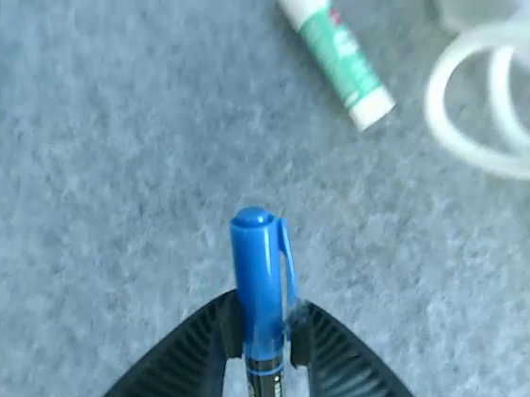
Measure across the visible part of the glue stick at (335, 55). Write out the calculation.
Actual size ≈ 2.1 cm
Endpoints: (320, 65), (357, 42)
Size in pixels = √((357 - 320)² + (65 - 42)²) = 44 px
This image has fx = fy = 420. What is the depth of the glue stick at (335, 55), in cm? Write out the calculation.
Distance from the camera = focal length · actual size / size in pixels = 420 · 2.1 / 44 = 20.0 cm
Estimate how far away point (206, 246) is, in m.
0.212
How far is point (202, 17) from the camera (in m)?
0.214
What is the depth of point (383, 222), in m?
0.230
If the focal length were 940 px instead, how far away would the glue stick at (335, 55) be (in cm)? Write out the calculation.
Distance from the camera = focal length · actual size / size in pixels = 940 · 2.1 / 44 = 44.9 cm
